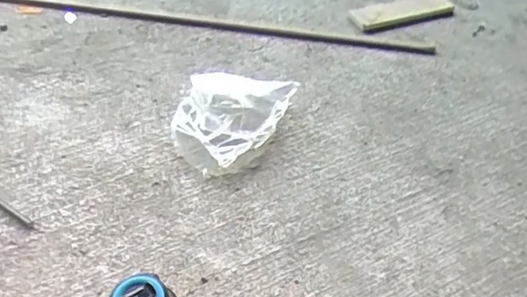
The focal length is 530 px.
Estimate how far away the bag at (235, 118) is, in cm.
71.1
